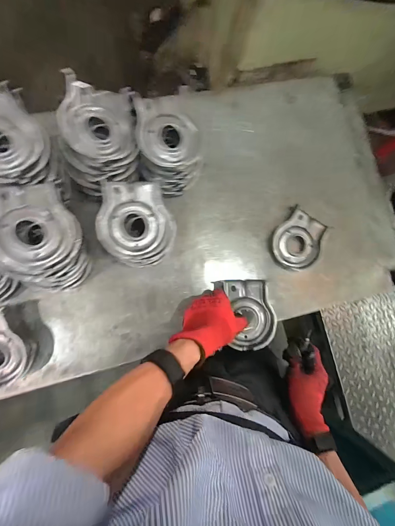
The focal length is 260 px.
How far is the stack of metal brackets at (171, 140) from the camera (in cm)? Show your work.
Edge pixels: (165, 97), (173, 197)
Physical size: about 18.0 cm
Size in the image = sqrt((173 - 165)^2 + (197 - 97)^2) = 100 px
Depth = focal length * physical size / size in the image = 260 * 18.0 / 100 = 46.8 cm
